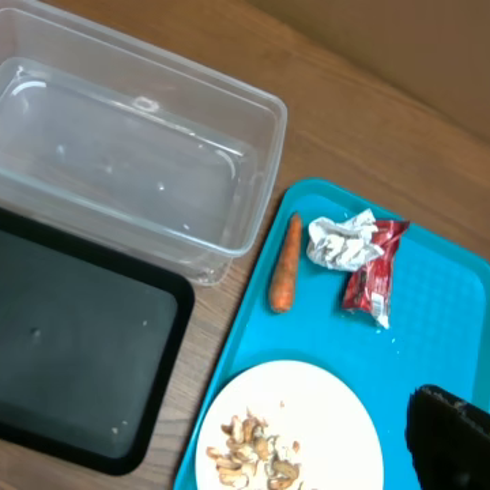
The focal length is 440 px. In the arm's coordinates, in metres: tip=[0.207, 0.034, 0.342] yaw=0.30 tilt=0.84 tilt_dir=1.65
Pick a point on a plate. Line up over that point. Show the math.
Plate: pixel (289, 392)
Going straight down, the gripper lands at: (110, 408)
Error right in the picture ≈ 0.180 m
Error up in the picture ≈ 0.017 m
Picture right, in the arm's axes = (cos(yaw), sin(yaw)) = (cos(0.30), sin(0.30)) = (0.955, 0.296)
Picture up, in the arm's axes = (-sin(yaw), cos(yaw)) = (-0.296, 0.955)
Move = error right × picture right + error up × picture up = 0.180 × (0.955, 0.296) + 0.017 × (-0.296, 0.955) = (0.167, 0.070) m
Goal = tip + move = (0.207, 0.034) + (0.167, 0.070) = (0.374, 0.104) m
Length of the move = √(0.167² + 0.070²) = 0.181 m
Lined up to begin with (within 0.02 m)? 0.181 ≥ 0.02, so no
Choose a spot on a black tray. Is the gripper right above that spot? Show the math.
Black tray: pixel (4, 304)
Going straight down, the gripper lands at: (110, 408)
Error right in the picture ≈ -0.107 m
Error up in the picture ≈ 0.093 m
Picture right, in the arm's axes = (cos(yaw), sin(yaw)) = (cos(0.30), sin(0.30)) = (0.955, 0.296)
Picture up, in the arm's axes = (-sin(yaw), cos(yaw)) = (-0.296, 0.955)
Move = error right × picture right + error up × picture up = -0.107 × (0.955, 0.296) + 0.093 × (-0.296, 0.955) = (-0.130, 0.057) m
Goal = tip + move = (0.207, 0.034) + (-0.130, 0.057) = (0.077, 0.091) m
Length of the move = √((-0.130)² + 0.057²) = 0.142 m
Lined up (within 0.02 m)? 0.142 ≥ 0.02, so no
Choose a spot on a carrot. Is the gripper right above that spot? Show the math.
Carrot: pixel (283, 283)
Going straight down, the gripper lands at: (110, 408)
Error right in the picture ≈ 0.172 m
Error up in the picture ≈ 0.127 m
Picture right, in the arm's axes = (cos(yaw), sin(yaw)) = (cos(0.30), sin(0.30)) = (0.955, 0.296)
Picture up, in the arm's axes = (-sin(yaw), cos(yaw)) = (-0.296, 0.955)
Move = error right × picture right + error up × picture up = 0.172 × (0.955, 0.296) + 0.127 × (-0.296, 0.955) = (0.127, 0.172) m
Goal = tip + move = (0.207, 0.034) + (0.127, 0.172) = (0.334, 0.206) m
Length of the move = √(0.127² + 0.172²) = 0.214 m
Lined up (within 0.02 m)? 0.214 ≥ 0.02, so no
